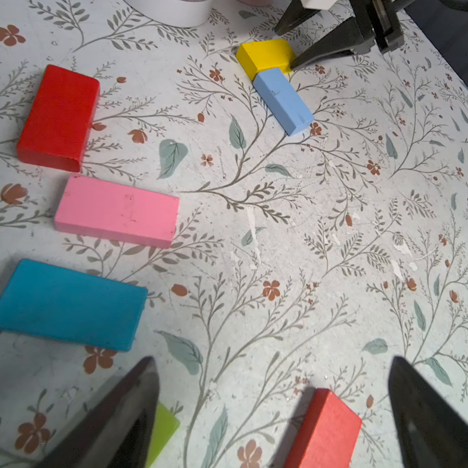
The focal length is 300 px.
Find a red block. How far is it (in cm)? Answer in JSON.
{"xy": [58, 118], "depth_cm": 17.4}
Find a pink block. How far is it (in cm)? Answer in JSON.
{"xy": [117, 211], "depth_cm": 16.9}
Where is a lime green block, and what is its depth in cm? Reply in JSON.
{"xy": [163, 428], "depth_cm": 13.8}
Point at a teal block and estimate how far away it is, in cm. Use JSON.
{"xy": [66, 304], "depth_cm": 14.1}
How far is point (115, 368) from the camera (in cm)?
15.1
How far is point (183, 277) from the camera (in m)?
0.18
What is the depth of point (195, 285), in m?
0.19
